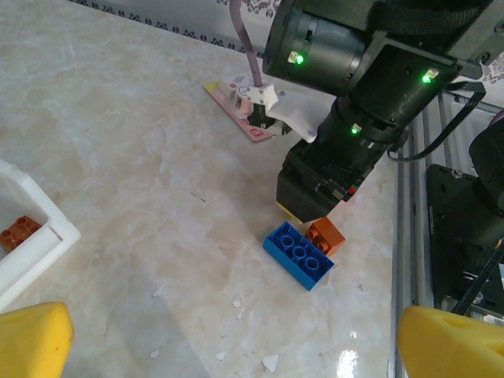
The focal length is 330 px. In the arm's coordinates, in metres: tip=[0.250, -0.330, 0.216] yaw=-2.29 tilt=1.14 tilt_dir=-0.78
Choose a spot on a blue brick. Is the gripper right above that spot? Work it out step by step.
Blue brick: pixel (301, 258)
Spot straight below the gripper: below the image
Offset right in the image ≈ 0.089 m
Offset up in the image ≈ 0.126 m
Image right, in the arm's axes = (cos(yaw), sin(yaw)) = (cos(-2.29), sin(-2.29)) = (-0.659, -0.752)
Image up, in the arm's axes = (-sin(yaw), cos(yaw)) = (0.752, -0.659)
Move = offset right × image right + offset up × image up = 0.089 × (-0.659, -0.752) + 0.126 × (0.752, -0.659) = (0.036, -0.150) m
New position = tip + move = (0.250, -0.330) + (0.036, -0.150) = (0.286, -0.480) m
Distance to move = √(0.036² + (-0.150)²) = 0.154 m
Lined up (within 0.02 m)? 0.154 ≥ 0.02, so no
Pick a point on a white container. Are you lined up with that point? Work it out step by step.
White container: pixel (5, 195)
Spot straight below the gripper: below the image
Offset right in the image ≈ -0.191 m
Offset up in the image ≈ 0.160 m
Image right, in the arm's axes = (cos(yaw), sin(yaw)) = (cos(-2.29), sin(-2.29)) = (-0.659, -0.752)
Image up, in the arm's axes = (-sin(yaw), cos(yaw)) = (0.752, -0.659)
Move = offset right × image right + offset up × image up = -0.191 × (-0.659, -0.752) + 0.160 × (0.752, -0.659) = (0.246, 0.038) m
New position = tip + move = (0.250, -0.330) + (0.246, 0.038) = (0.496, -0.292) m
Distance to move = √(0.246² + 0.038²) = 0.249 m
Lined up (within 0.02 m)? 0.249 ≥ 0.02, so no
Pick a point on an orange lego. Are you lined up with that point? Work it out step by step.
Orange lego: pixel (321, 233)
Spot straight below the gripper: below the image
Offset right in the image ≈ 0.109 m
Offset up in the image ≈ 0.149 m
Image right, in the arm's axes = (cos(yaw), sin(yaw)) = (cos(-2.29), sin(-2.29)) = (-0.659, -0.752)
Image up, in the arm's axes = (-sin(yaw), cos(yaw)) = (0.752, -0.659)
Move = offset right × image right + offset up × image up = 0.109 × (-0.659, -0.752) + 0.149 × (0.752, -0.659) = (0.040, -0.180) m
New position = tip + move = (0.250, -0.330) + (0.040, -0.180) = (0.290, -0.510) m
Distance to move = √(0.040² + (-0.180)²) = 0.184 m
Lined up (within 0.02 m)? 0.184 ≥ 0.02, so no
